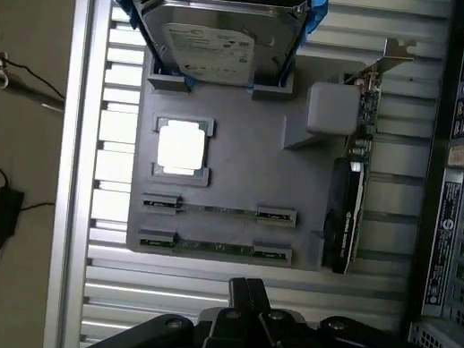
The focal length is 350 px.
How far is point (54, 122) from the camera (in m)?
1.210
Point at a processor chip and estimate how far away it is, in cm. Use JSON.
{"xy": [182, 147], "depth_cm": 32.9}
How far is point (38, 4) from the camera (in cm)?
119.3
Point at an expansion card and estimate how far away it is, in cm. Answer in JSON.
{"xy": [349, 202], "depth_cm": 26.9}
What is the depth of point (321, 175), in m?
0.341
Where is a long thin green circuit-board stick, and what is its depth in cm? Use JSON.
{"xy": [215, 245], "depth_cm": 34.5}
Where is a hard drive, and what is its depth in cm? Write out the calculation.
Pixel: (219, 42)
Opposite edges: (132, 24), (309, 32)
Span in the image = sqrt((309 - 132)^2 + (32 - 24)^2) = 177 px
True span ≈ 11.1 cm
Distance = focal length * true span / span in the image = 350 * 11.1 / 177 = 21.9 cm
